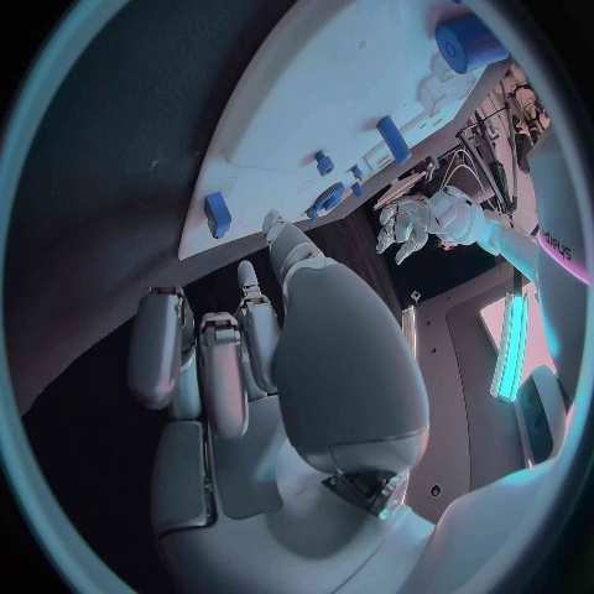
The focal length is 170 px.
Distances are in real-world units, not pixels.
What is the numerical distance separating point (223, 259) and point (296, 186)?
144 millimetres

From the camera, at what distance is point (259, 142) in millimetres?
74

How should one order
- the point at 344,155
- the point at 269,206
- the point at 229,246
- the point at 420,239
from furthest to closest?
1. the point at 420,239
2. the point at 229,246
3. the point at 269,206
4. the point at 344,155

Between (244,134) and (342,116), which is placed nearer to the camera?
(244,134)

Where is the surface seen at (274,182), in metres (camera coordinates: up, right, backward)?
(0.088, -0.018, -0.146)

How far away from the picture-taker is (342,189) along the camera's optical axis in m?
0.251

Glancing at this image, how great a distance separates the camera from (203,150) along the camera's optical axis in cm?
7.5

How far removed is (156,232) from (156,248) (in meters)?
0.020

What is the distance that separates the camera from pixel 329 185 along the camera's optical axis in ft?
0.747

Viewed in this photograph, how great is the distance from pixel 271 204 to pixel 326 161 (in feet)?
0.289

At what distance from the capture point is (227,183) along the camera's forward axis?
10.8cm

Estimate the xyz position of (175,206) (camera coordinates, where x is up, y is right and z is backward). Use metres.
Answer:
(0.051, -0.084, -0.094)

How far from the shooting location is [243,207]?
0.152 meters

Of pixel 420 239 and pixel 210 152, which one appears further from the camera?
pixel 420 239

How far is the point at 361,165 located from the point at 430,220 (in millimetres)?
261

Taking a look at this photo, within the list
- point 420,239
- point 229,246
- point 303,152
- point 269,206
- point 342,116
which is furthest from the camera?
point 420,239

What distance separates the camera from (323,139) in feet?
0.328

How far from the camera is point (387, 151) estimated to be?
198 millimetres

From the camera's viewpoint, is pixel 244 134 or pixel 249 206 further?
pixel 249 206

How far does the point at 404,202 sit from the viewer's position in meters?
0.363

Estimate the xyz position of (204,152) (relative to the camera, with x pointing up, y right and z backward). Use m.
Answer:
(0.069, -0.053, -0.077)

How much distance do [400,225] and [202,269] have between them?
0.458 m
